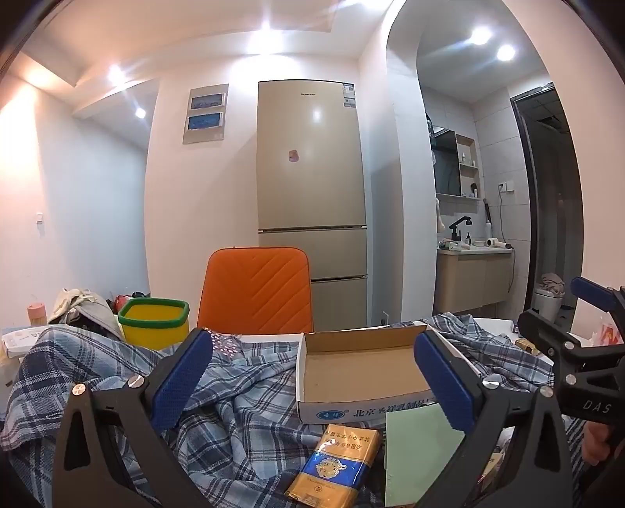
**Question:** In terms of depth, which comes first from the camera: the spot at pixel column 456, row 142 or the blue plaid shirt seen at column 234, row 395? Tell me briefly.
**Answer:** Closer: the blue plaid shirt seen at column 234, row 395

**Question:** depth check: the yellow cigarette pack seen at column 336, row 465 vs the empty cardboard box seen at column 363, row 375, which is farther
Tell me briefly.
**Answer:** The empty cardboard box is further away.

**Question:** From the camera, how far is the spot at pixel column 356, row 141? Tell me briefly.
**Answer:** I'd estimate 1.09 m.

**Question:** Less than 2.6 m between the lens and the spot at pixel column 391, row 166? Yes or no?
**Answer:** Yes.

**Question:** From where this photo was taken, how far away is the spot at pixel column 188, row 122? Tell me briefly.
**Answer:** 1.39 m, roughly.

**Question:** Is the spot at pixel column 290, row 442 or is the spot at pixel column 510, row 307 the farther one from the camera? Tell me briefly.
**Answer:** My answer is the spot at pixel column 510, row 307.

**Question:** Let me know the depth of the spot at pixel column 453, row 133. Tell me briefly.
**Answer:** About 1.59 m.

